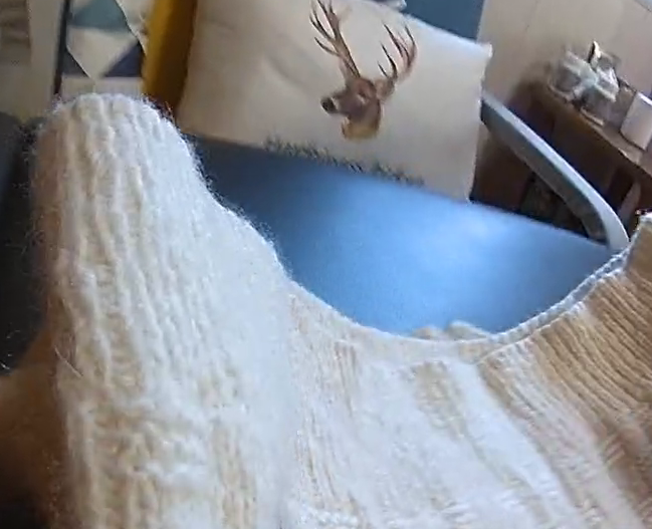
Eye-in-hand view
Seen from the camera, the surface at column 418, row 299 lies further off than the sweater at column 525, row 488 by about eighteen centimetres.
The surface at column 151, row 353 lies at roughly eight centimetres from the camera.
Of the surface at column 95, row 19 and the surface at column 403, row 126, the camera is farther from the surface at column 403, row 126.
The surface at column 441, row 442 has a depth from the camera of twenty-two centimetres.
From where the picture was taken, the surface at column 368, row 300 is about thirty-seven centimetres away.
